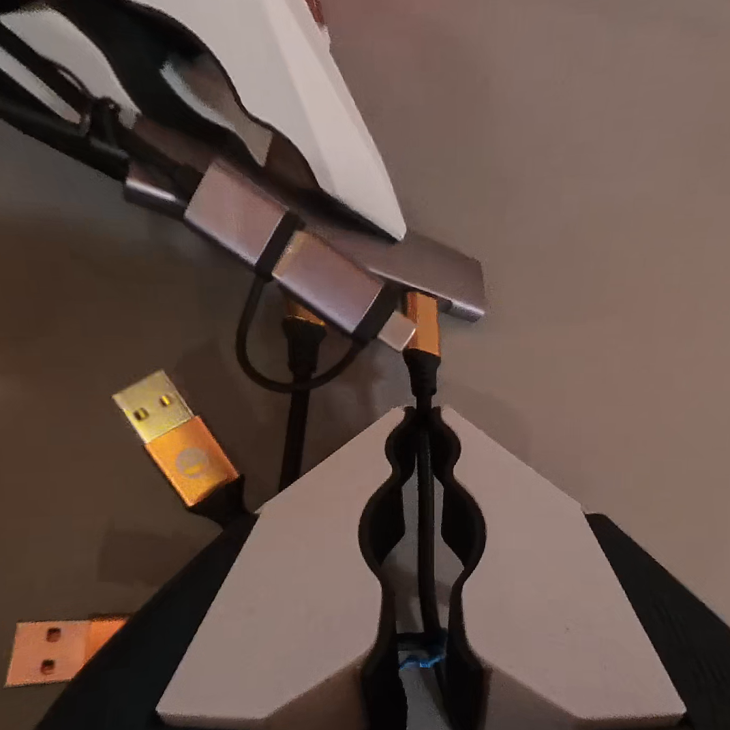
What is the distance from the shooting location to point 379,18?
9.47 inches

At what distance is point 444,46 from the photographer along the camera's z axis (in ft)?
0.786

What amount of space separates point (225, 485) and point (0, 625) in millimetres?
62

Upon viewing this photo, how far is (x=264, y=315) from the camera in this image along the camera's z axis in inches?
7.12

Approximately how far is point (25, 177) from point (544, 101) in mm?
186

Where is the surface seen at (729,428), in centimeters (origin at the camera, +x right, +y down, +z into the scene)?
(13.2, 2.3, 18.3)

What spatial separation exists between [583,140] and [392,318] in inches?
5.32

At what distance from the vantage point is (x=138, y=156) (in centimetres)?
15.7

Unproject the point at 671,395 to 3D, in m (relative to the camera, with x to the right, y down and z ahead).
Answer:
(0.110, 0.012, 0.186)

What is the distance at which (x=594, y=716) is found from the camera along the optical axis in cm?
5.5

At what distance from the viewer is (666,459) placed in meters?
0.175

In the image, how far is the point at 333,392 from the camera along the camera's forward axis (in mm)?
172

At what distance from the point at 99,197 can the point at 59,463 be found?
85mm

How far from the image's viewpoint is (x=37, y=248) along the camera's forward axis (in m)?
0.182

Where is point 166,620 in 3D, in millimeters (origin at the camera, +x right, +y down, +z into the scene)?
(-27, 36, 75)

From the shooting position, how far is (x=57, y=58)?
161 millimetres
